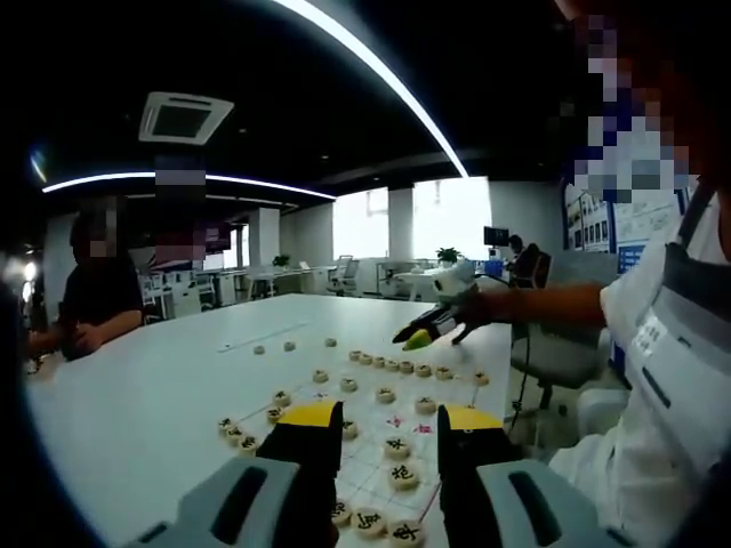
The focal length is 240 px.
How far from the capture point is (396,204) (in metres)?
5.048

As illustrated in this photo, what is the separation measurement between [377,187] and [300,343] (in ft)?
17.697

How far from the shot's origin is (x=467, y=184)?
4.199 metres

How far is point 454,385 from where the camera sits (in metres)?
0.339

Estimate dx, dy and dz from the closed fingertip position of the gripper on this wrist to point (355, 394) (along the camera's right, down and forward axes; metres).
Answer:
(-0.036, 0.098, 0.204)

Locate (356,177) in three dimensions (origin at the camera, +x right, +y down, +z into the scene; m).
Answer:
(-0.528, -2.417, 4.628)

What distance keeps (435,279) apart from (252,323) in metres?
0.610

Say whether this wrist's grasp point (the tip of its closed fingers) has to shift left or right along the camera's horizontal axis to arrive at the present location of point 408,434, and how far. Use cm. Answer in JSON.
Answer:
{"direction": "right", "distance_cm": 3.2}

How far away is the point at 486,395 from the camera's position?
0.299 metres

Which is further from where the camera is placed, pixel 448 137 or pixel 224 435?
pixel 448 137

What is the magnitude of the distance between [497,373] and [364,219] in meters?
5.528

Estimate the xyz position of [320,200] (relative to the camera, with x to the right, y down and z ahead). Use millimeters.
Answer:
(-1650, -2471, 5963)

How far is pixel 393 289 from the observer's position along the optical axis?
477.7 centimetres

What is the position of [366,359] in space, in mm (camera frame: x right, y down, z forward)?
(-30, 123, 435)

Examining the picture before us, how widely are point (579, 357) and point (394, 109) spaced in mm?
3126

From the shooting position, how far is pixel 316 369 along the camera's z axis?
411 millimetres

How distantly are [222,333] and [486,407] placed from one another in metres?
0.694

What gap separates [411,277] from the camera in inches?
97.54

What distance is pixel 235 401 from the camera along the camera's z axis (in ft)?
0.933

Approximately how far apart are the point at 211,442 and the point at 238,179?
15.416ft

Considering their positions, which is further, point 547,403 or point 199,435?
point 547,403

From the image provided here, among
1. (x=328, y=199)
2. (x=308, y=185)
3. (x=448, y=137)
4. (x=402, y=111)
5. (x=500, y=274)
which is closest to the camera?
(x=500, y=274)

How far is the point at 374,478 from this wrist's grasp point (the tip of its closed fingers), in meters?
0.130

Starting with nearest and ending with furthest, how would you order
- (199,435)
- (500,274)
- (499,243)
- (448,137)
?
(199,435), (500,274), (448,137), (499,243)

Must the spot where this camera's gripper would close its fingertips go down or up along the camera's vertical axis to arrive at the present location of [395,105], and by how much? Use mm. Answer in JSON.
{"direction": "up", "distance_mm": 2341}

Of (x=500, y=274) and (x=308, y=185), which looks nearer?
(x=500, y=274)

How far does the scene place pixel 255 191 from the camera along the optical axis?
4821mm
